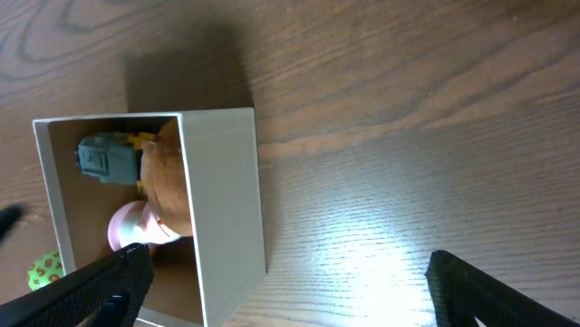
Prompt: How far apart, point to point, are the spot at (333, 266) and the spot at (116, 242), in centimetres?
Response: 24.7 cm.

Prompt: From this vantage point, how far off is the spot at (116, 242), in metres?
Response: 0.337 m.

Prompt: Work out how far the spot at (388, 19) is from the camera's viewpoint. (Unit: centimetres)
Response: 23.3 cm.

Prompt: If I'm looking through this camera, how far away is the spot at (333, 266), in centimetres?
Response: 29.3 cm.

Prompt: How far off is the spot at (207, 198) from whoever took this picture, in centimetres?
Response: 23.0 cm.

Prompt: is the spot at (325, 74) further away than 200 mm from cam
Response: Yes.

